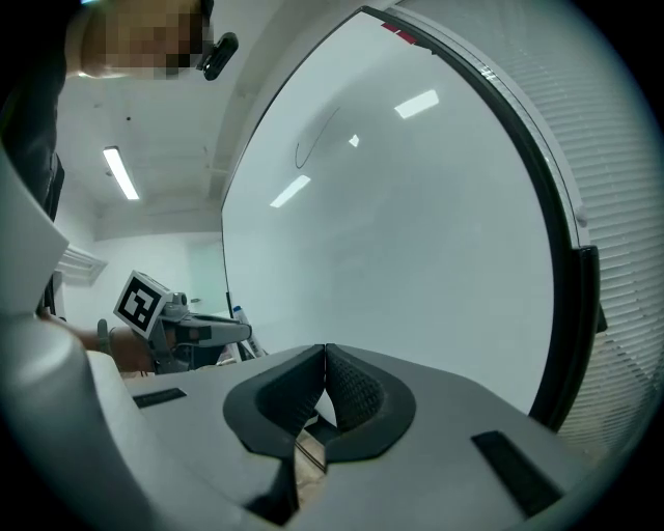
100 cm: is the surface at x=237, y=142 farther than that from the camera? Yes or no?
yes
400 cm: is the surface at x=214, y=170 farther than that from the camera? Yes or no?
no
20 cm: is the surface at x=283, y=203 farther than that from the camera? Yes or no?
yes
400 cm: is the surface at x=213, y=274 farther than that from the camera? Yes or no?
no
27 cm: is the surface at x=342, y=156 farther than that from the camera? Yes or no?
no
20 cm: is the surface at x=285, y=251 farther than that from the camera? Yes or no?
yes
